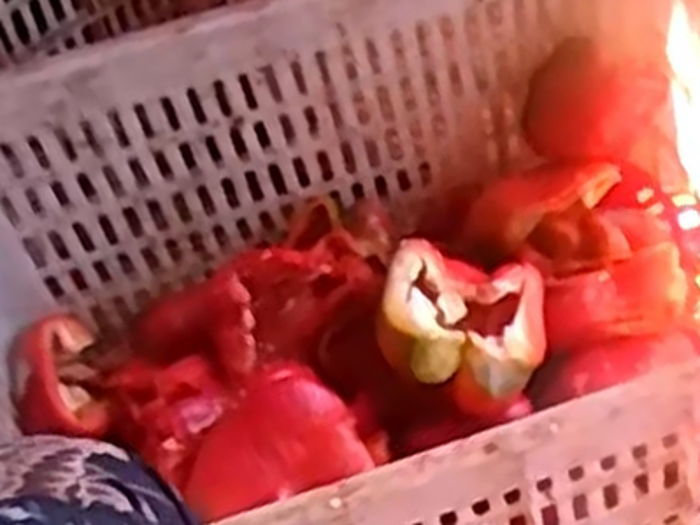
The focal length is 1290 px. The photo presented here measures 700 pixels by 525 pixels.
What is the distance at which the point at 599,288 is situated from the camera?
0.80m

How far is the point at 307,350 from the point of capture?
843mm

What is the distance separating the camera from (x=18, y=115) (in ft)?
2.55

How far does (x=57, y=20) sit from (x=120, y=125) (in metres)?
0.23

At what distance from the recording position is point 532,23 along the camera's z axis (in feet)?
2.79

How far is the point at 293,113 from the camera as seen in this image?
802 mm

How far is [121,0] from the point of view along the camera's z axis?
42.10 inches

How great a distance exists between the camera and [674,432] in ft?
1.94

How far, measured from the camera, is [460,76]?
0.84 meters

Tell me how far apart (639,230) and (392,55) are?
0.20 metres

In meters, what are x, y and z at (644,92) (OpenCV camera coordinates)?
(0.197, -0.114, 0.852)

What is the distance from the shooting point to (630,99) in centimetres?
85.4

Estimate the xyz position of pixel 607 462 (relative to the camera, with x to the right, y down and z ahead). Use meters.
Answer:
(0.122, 0.095, 0.604)

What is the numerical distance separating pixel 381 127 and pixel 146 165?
0.15m

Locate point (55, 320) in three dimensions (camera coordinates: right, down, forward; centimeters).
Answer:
(-19.3, 3.9, 89.8)
